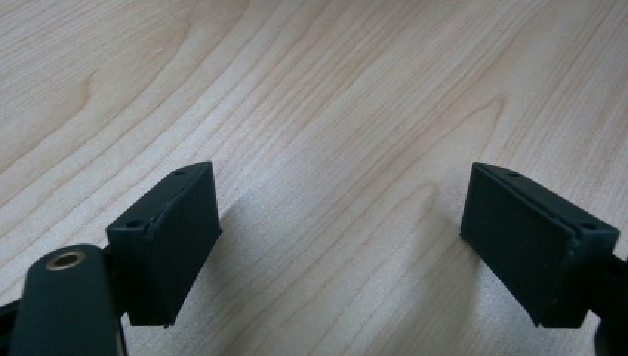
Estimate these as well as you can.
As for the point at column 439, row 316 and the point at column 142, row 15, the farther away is the point at column 142, row 15.
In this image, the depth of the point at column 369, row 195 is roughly 11.2 centimetres.
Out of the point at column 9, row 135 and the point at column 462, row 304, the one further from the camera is the point at column 9, row 135.
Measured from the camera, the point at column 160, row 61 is 14.0 centimetres away.
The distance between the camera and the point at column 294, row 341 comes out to 9.1 centimetres.
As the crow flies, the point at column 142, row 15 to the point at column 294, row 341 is 15.8 centimetres.
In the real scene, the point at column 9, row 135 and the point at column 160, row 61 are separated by 6.3 centimetres, point to point.
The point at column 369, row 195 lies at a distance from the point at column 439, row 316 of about 4.3 centimetres.
